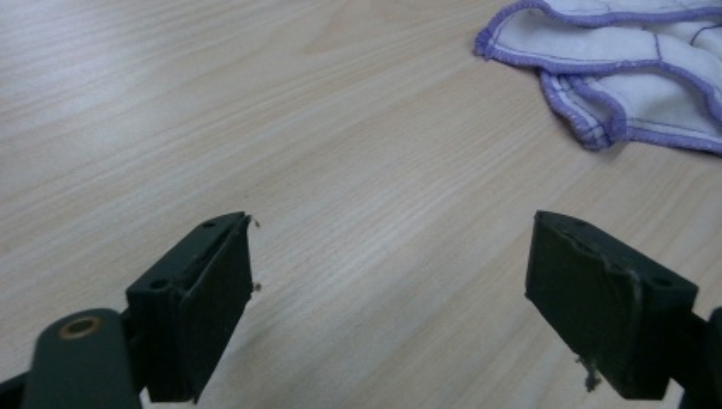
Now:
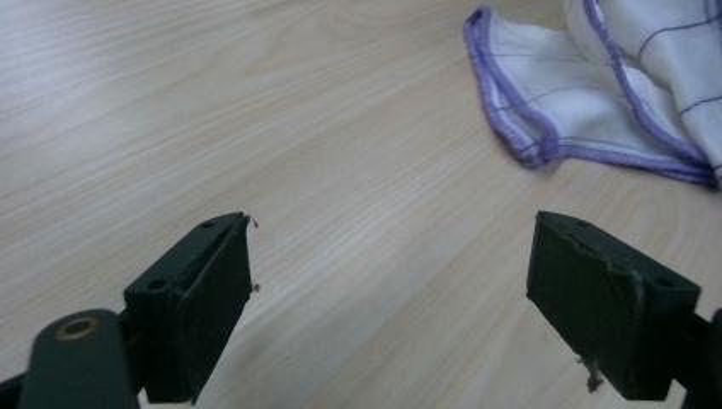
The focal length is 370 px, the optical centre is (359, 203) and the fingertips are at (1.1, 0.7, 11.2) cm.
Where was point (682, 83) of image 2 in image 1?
out of view
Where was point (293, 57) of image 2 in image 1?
[349, 36]
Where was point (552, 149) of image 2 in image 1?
[619, 130]
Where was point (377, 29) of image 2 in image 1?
[430, 10]
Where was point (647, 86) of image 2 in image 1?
[719, 70]
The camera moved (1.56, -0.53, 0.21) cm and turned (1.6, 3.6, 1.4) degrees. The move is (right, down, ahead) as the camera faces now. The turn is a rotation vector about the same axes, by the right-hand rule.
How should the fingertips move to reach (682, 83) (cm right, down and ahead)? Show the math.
Same point in image 1: out of view, so can't triangulate
Estimated depth ≈ 20.6 cm
Right of the camera ≈ 18.2 cm
Down from the camera ≈ -6.8 cm
Offset = (right, down, depth) − fingertips = (18.2, -6.8, 20.6) − (1.1, 0.7, 11.2) = (17.1, -7.5, 9.4) cm
Would the fingertips close on that exact spot? no
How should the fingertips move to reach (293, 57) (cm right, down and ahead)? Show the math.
Same point in image 1: (349, 36)
Lens distortion: small
Without the rotation = (349, 36) rotated by (-1.6, -3.6, -1.4) degrees = (322, 48)
Shift in x = 322 − 293 = 29 px
Pixels from centre = 322 − 359 = -37 px
Depth = (focal length × move right − pixels from centre × move ahead) ÷ shift = (370 × 1.56 − (-37) × 0.21) ÷ 29 = (577.2 − (-7.77)) ÷ 29 = 584.97 ÷ 29 = 20.2 cm
Right of the camera = (x − centre x) × depth ÷ focal length = (293 − 359) × 20.2 ÷ 370 = -3.6 cm
Down from the camera = (y − centre y) × depth ÷ focal length = (57 − 203) × 20.2 ÷ 370 = -8.0 cm
Offset = (right, down, depth) − fingertips = (-3.6, -8.0, 20.2) − (1.1, 0.7, 11.2) = (-4.7, -8.7, 9.0) cm
Would the fingertips close on that exact spot? no
